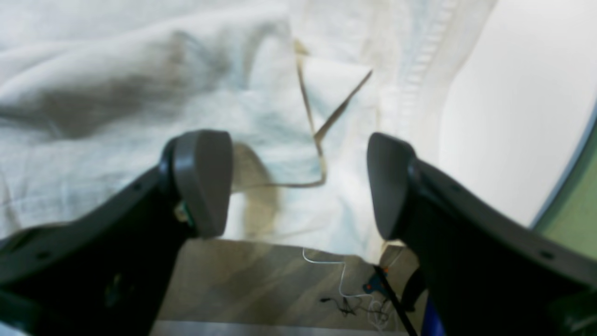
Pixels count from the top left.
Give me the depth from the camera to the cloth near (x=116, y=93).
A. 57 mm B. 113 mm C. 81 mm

B. 113 mm

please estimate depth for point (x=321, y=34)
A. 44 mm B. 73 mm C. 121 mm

C. 121 mm

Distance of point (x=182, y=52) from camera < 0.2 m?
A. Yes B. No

A. Yes

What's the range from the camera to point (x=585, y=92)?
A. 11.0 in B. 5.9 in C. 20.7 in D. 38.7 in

B. 5.9 in

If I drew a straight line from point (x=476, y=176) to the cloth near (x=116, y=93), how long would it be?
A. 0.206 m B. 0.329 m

A. 0.206 m

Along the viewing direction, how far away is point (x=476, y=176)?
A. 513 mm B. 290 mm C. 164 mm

C. 164 mm

